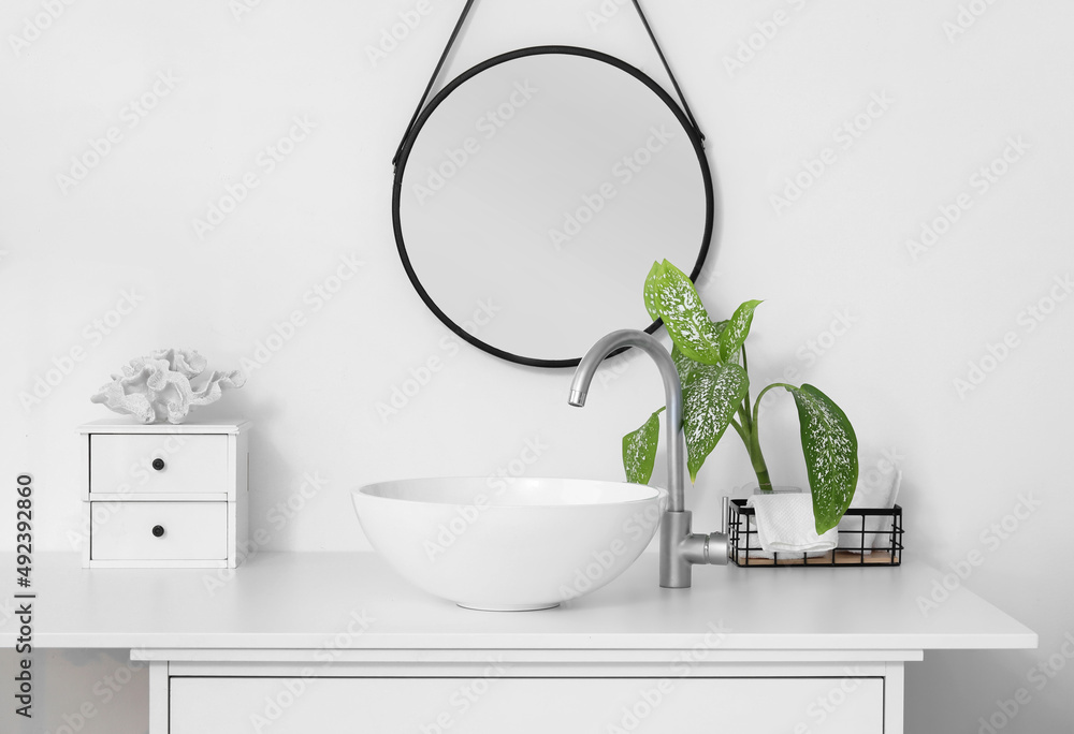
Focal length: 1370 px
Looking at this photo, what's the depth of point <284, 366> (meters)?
1.98 m

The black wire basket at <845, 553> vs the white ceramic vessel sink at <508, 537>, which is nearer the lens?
the white ceramic vessel sink

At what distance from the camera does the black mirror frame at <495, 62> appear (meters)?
1.95 m

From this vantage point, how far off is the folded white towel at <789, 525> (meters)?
1.83 m

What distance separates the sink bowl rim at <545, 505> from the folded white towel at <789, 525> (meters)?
0.38 m

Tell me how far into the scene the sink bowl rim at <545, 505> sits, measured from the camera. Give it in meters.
1.63 m

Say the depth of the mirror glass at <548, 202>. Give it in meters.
1.97 m

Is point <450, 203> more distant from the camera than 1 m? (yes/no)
yes

